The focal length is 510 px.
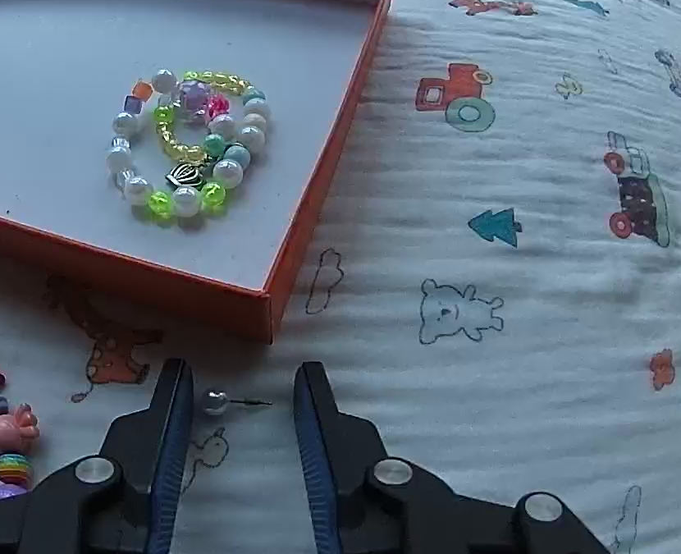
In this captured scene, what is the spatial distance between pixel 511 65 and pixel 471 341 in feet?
0.472

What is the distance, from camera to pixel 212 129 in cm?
16.8

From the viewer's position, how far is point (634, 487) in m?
0.123

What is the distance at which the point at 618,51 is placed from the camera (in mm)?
236

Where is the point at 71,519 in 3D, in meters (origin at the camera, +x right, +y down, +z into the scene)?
(-0.038, 0.037, 0.061)

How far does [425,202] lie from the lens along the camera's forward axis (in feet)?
0.557

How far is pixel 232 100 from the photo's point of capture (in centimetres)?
18.3

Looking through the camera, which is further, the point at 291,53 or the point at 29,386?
the point at 291,53

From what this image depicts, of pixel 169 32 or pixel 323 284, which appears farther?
pixel 169 32

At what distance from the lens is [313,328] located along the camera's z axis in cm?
14.3

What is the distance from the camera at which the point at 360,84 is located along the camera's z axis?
176 mm

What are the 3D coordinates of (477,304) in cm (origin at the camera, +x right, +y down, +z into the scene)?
(4.2, 0.9, 15.1)

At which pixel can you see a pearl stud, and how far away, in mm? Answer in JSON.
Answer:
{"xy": [227, 401], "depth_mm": 129}

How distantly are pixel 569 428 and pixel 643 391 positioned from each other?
32 mm

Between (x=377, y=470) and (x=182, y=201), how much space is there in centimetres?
10.8

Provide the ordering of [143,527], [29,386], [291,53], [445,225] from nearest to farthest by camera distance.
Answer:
1. [143,527]
2. [29,386]
3. [445,225]
4. [291,53]

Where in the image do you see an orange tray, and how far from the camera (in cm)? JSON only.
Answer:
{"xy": [40, 233], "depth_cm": 11.6}

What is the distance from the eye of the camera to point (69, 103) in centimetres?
18.4

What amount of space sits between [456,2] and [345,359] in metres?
0.212
